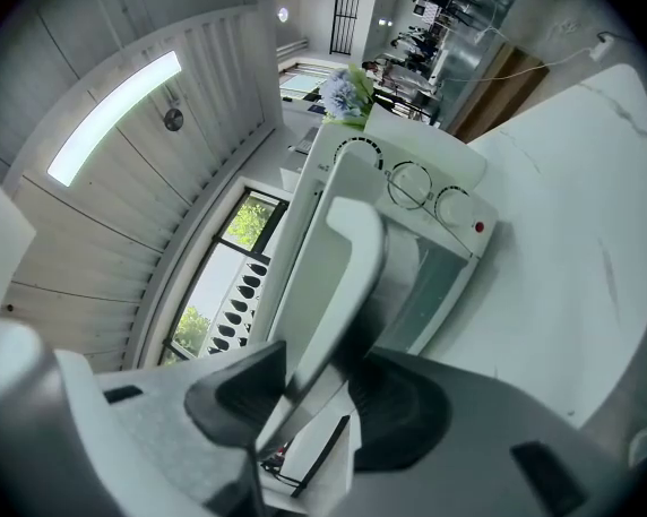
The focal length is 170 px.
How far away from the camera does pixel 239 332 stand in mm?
1985

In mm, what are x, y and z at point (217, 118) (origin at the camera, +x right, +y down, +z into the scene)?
(-1330, -1794, 1604)

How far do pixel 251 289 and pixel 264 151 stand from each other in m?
2.155

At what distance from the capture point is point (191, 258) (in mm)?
1954

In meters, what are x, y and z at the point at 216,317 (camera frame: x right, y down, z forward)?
(-1.431, 0.787, 2.001)

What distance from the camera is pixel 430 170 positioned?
16.2 centimetres

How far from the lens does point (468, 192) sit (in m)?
0.165

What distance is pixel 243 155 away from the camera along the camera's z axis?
2.261 metres

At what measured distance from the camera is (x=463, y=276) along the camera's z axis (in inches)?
7.54

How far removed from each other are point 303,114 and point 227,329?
12.747 feet

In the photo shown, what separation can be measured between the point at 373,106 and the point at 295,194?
0.763 feet

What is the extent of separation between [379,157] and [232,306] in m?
2.406

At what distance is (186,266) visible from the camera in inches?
74.11

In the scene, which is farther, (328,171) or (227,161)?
(227,161)

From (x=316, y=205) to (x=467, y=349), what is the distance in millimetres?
260

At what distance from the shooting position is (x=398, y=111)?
2.415 meters

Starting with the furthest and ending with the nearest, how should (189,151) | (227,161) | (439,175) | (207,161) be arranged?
(227,161), (207,161), (189,151), (439,175)

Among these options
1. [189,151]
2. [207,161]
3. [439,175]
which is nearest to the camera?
[439,175]

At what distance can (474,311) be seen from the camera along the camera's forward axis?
0.580 ft

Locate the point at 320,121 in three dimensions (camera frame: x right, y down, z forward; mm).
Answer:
(-42, -2528, 2682)

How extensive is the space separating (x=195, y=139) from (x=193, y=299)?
2081mm

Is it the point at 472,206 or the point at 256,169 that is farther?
the point at 256,169

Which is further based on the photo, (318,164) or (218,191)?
(218,191)
